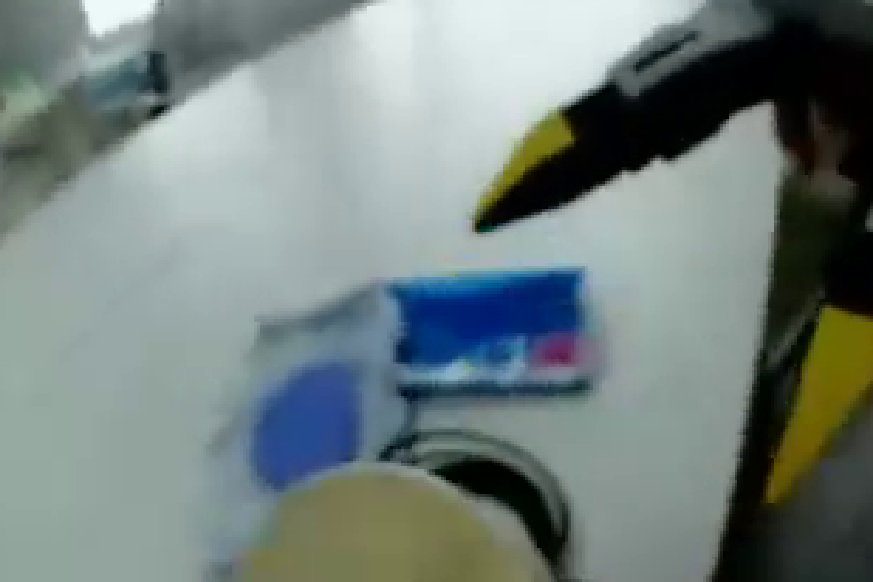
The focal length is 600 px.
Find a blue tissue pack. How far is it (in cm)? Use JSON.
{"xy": [481, 331], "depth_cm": 38.5}
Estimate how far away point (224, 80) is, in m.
1.158
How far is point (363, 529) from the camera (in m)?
0.124
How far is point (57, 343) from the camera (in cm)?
49.1
